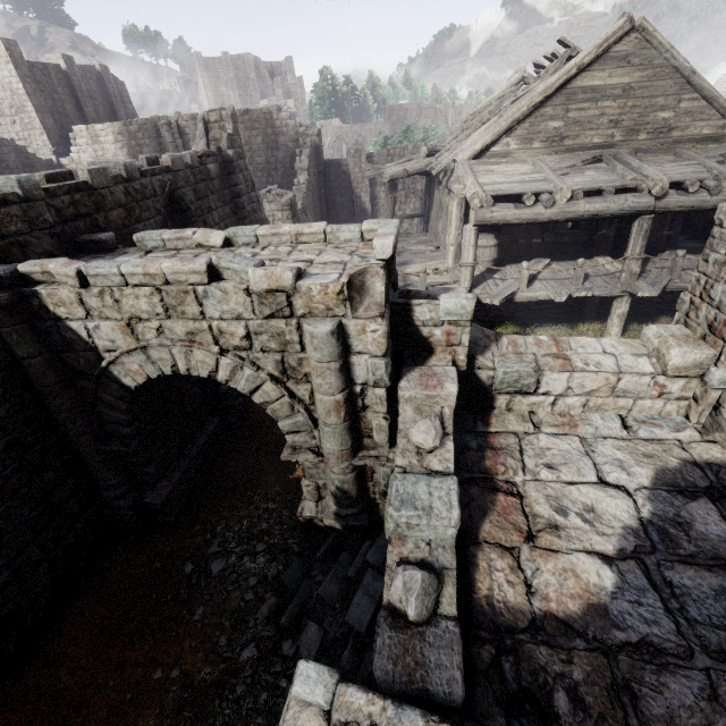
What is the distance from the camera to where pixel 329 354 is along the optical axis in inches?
178

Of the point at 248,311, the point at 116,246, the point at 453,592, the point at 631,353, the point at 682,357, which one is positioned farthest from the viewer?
the point at 116,246

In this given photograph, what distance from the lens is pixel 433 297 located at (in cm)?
598

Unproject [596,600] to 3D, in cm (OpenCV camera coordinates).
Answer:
(235, 240, 367)

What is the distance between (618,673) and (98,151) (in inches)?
1432

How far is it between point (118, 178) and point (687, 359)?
1054cm

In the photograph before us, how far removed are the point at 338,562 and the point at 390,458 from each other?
1.90m

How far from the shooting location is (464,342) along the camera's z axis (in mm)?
5309

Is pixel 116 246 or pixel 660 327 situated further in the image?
pixel 116 246

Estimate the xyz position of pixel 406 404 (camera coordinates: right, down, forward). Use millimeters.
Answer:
(592, 561, 4922)

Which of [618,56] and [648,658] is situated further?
[618,56]

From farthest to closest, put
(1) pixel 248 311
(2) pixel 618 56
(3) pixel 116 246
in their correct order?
(2) pixel 618 56 → (3) pixel 116 246 → (1) pixel 248 311

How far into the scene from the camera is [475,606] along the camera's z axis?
12.2ft

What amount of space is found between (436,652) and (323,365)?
309 centimetres

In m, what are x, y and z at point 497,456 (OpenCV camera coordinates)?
(1.97, 1.37, 5.32)

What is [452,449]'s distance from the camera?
4.49m

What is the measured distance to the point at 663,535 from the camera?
13.6 feet

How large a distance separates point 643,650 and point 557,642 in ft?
2.42

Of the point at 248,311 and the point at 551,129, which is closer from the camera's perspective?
the point at 248,311

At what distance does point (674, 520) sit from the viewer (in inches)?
170

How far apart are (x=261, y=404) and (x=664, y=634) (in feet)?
16.8

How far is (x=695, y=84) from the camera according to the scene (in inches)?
393

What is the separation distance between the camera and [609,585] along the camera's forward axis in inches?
148
